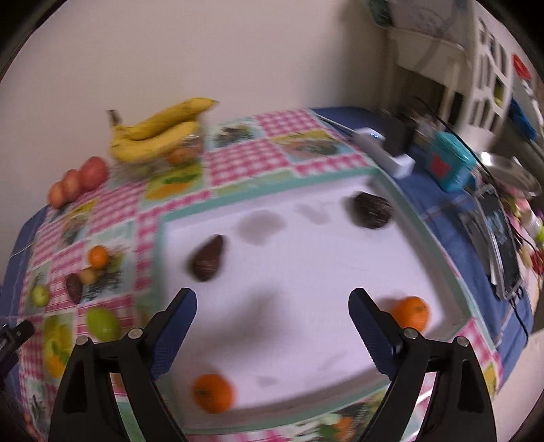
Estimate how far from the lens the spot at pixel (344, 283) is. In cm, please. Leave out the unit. 18.6
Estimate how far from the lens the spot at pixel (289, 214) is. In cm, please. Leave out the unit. 23.9
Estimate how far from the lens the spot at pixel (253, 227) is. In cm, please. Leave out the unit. 23.2
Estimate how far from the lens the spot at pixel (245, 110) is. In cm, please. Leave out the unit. 41.3
